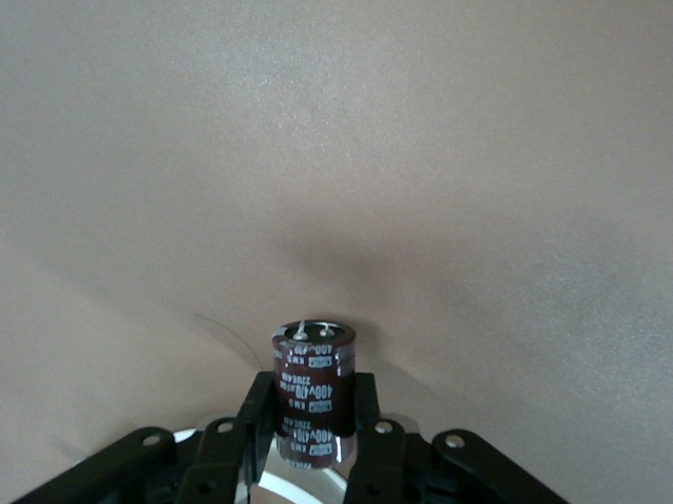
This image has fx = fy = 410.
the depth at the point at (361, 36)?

153 mm

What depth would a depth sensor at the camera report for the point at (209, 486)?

86 mm

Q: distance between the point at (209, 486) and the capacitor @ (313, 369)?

57 mm

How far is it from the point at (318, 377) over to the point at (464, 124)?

108 mm

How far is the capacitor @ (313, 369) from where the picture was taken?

139 mm

